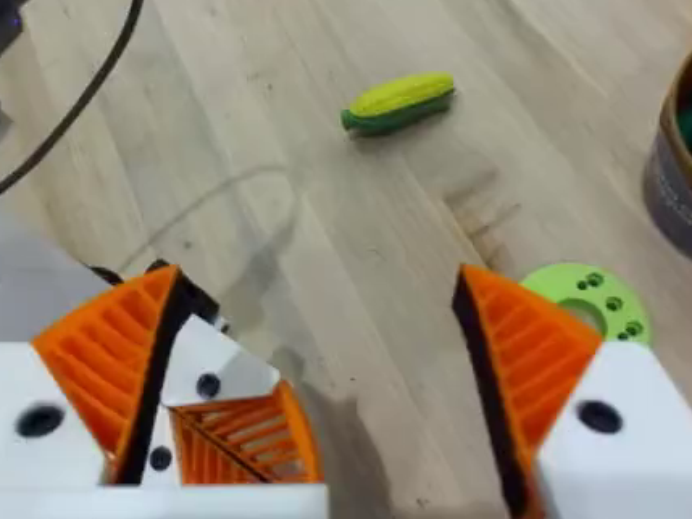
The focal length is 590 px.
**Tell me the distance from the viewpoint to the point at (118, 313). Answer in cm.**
14.2

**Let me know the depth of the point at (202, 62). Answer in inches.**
21.5

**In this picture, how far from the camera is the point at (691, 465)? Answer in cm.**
10.5

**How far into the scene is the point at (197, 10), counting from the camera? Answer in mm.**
568

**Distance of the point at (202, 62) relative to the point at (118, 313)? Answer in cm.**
45.7

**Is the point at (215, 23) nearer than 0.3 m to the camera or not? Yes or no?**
No

